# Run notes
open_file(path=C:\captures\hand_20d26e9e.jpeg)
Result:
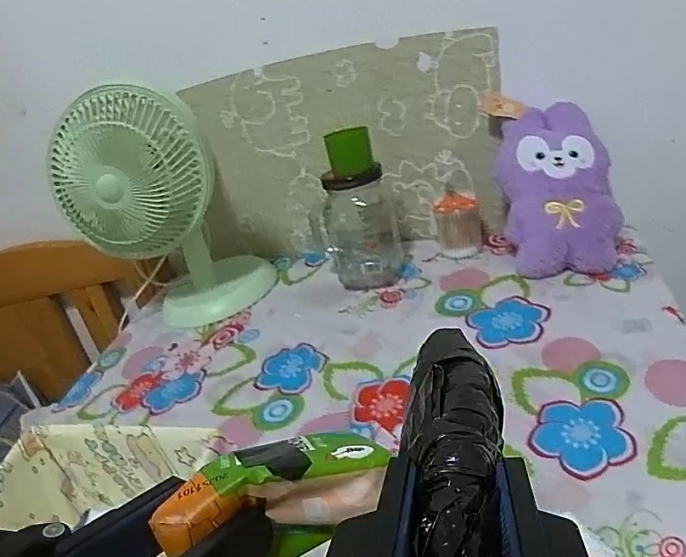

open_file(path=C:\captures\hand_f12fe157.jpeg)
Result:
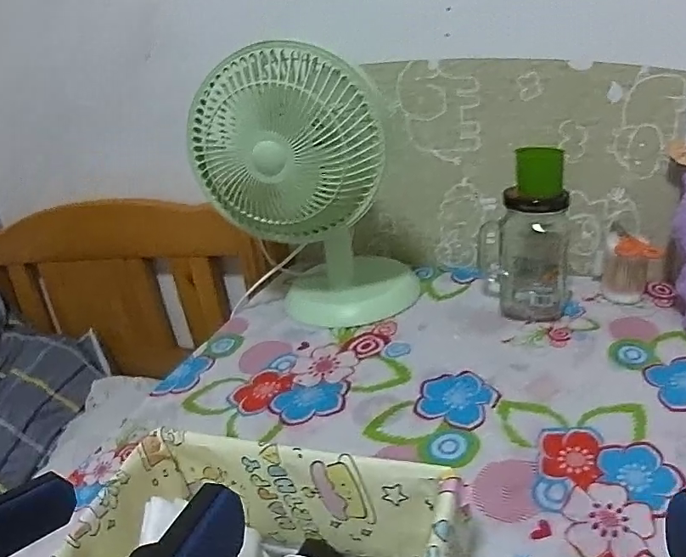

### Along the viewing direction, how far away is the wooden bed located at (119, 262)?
Roughly 94.5 centimetres.

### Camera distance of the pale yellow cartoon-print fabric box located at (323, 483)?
Roughly 27.0 centimetres.

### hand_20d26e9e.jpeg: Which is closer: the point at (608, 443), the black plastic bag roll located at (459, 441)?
The black plastic bag roll located at (459, 441).

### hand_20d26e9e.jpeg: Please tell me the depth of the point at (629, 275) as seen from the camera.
Roughly 52.1 centimetres.

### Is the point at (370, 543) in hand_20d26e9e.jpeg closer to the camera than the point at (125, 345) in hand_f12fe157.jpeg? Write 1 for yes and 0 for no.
1

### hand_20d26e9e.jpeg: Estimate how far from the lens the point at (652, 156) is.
Roughly 60.1 centimetres.

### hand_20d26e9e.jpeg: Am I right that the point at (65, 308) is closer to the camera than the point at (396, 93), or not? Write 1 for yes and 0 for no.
0

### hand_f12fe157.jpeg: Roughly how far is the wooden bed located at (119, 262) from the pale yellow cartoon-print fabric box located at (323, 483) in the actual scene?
Roughly 80.9 centimetres.

